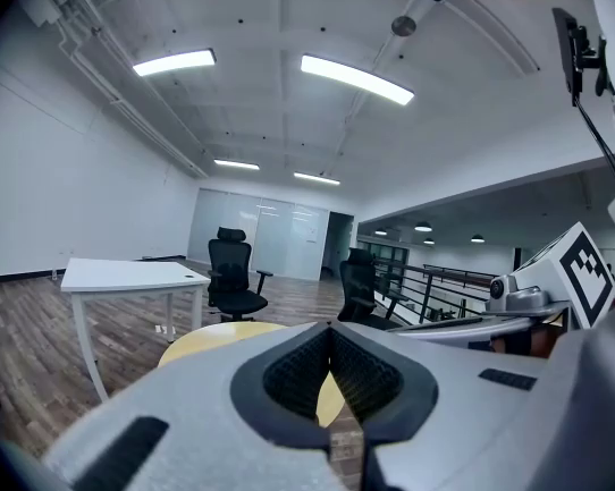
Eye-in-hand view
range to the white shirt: not in this picture
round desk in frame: yes
